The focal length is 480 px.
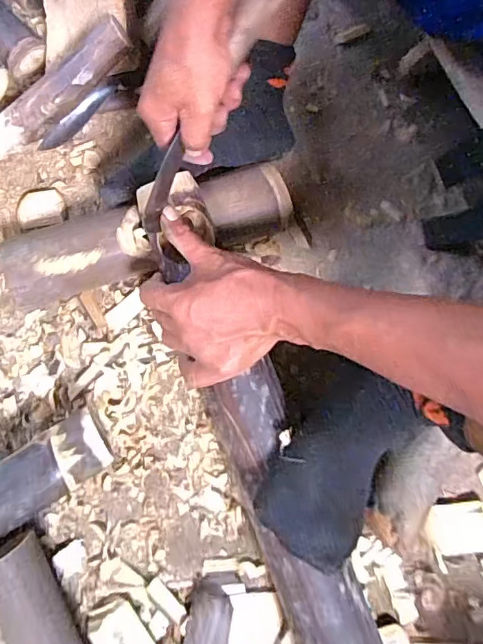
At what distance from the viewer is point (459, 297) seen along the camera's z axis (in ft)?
1.977

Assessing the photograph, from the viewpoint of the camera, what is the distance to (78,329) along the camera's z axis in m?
0.515

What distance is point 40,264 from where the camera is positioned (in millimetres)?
449

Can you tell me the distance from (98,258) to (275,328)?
18.3cm

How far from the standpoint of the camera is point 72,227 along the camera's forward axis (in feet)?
1.542

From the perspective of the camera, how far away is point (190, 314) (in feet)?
1.371

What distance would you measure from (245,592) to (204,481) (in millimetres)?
95

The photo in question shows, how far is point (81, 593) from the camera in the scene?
516 millimetres

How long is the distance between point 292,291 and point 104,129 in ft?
0.993

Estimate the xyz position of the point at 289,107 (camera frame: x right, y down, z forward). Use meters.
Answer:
(0.060, -0.270, 0.569)

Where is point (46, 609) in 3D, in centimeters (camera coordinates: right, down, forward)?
(-17.1, 22.3, 46.2)

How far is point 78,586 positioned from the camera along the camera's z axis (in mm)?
515

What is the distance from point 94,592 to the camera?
519 millimetres

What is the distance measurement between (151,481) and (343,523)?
0.574ft

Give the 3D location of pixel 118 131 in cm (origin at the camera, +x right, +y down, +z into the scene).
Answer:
(-14.7, -22.9, 52.0)

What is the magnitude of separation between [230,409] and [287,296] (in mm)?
124

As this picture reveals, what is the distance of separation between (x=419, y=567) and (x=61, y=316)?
0.425 m

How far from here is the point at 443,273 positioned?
0.611 metres
